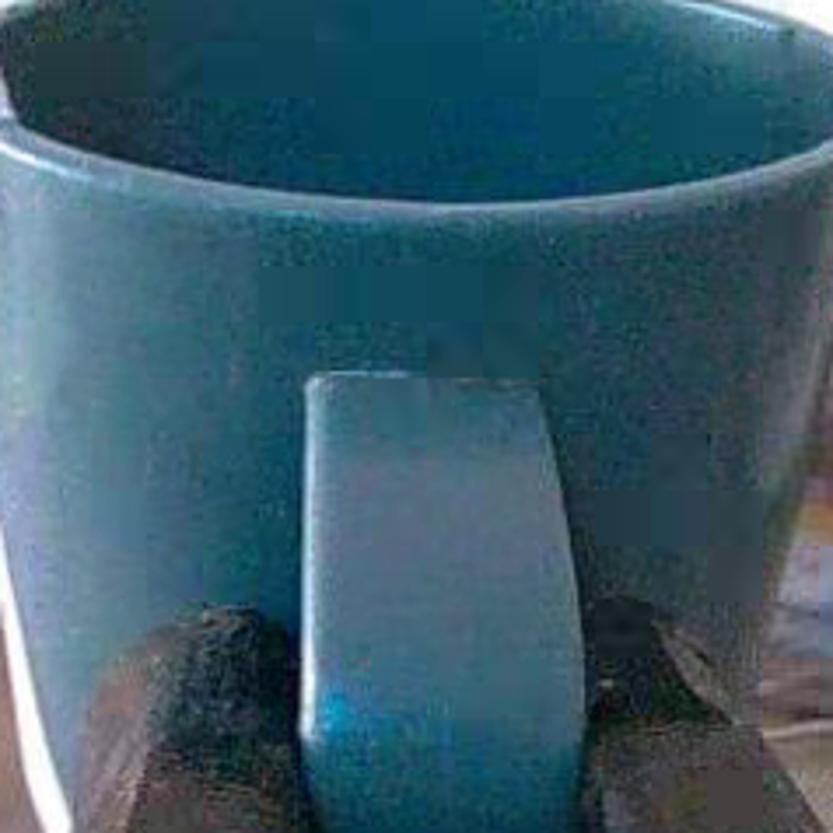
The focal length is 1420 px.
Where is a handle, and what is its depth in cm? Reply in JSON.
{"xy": [442, 698], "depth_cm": 7.1}
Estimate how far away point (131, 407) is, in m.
0.101
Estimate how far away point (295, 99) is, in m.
0.158
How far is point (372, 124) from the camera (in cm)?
16.1
